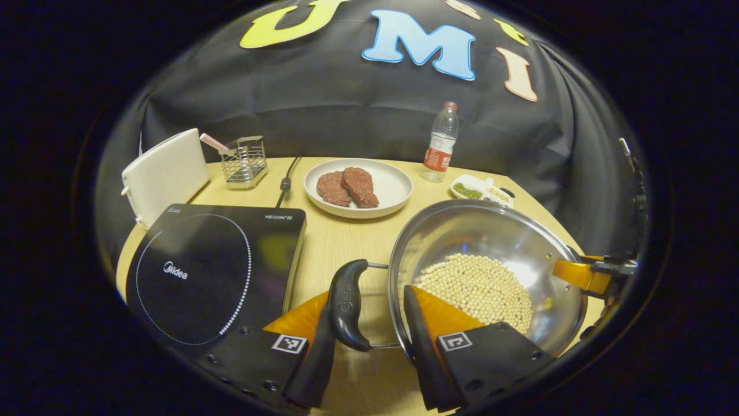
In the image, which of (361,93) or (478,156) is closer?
(361,93)

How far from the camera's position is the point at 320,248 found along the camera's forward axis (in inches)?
9.63

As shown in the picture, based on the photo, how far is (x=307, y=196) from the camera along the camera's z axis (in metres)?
0.346

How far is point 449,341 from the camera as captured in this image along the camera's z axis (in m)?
0.058

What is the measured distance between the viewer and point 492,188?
0.433m

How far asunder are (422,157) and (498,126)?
33.8cm

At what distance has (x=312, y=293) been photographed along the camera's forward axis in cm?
18.4

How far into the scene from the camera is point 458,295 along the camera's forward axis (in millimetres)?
174

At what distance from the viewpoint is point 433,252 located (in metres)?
0.213

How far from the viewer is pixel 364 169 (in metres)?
0.428

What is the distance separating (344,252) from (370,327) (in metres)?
0.120

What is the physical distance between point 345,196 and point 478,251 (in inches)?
9.61

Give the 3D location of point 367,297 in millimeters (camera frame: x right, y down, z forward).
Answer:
(-1, 114, 191)

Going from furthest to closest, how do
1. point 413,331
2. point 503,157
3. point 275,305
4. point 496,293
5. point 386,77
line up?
point 503,157 → point 386,77 → point 496,293 → point 275,305 → point 413,331

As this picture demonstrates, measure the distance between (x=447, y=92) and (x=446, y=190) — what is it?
0.355 meters

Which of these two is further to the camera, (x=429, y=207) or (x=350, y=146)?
(x=350, y=146)

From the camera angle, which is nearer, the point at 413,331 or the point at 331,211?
the point at 413,331

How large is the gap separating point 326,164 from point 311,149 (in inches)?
6.29

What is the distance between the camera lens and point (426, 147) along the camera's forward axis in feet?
1.752

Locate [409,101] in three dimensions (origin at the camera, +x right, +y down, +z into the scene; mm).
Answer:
(118, -353, 436)

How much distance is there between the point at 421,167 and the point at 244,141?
1.634 feet

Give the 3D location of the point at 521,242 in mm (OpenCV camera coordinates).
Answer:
(234, 56, 206)

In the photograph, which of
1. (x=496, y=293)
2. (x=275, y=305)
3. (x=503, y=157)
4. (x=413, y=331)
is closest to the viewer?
(x=413, y=331)
